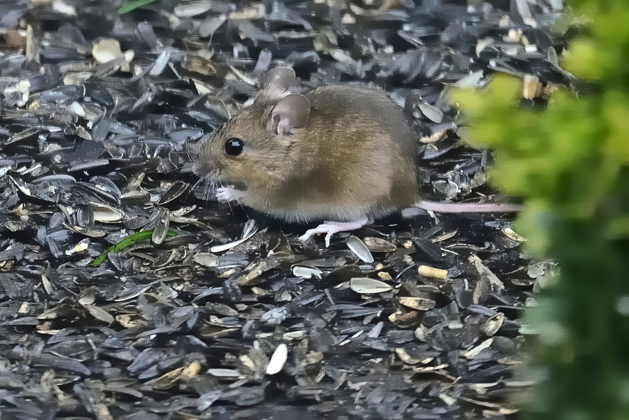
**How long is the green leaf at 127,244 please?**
0.028 metres

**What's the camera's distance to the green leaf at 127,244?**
0.186 metres

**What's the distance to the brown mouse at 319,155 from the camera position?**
0.199 metres

